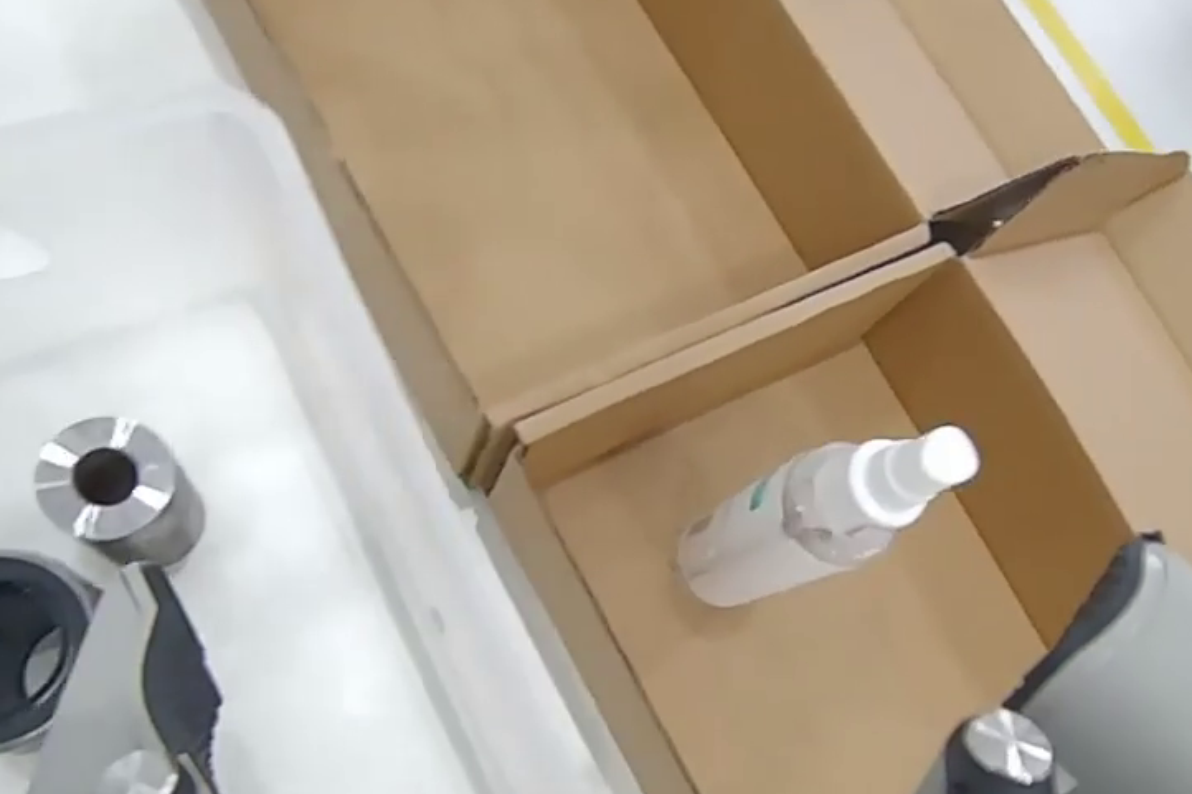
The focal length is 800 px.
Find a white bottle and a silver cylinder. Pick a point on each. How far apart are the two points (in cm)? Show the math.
White bottle: pixel (827, 510), depth ≈ 22.7 cm
Silver cylinder: pixel (109, 481), depth ≈ 23.7 cm
Difference in the image plane ≈ 21.3 cm
Depth difference = 23.7 − 22.7 = 1.0 cm
Straight-line distance = √(difference in the image plane² + depth difference²) = √(21.3² + 1.0²) = 21.3 cm
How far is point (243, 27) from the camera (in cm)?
28.8
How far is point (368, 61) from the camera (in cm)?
34.6
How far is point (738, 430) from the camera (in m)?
0.35
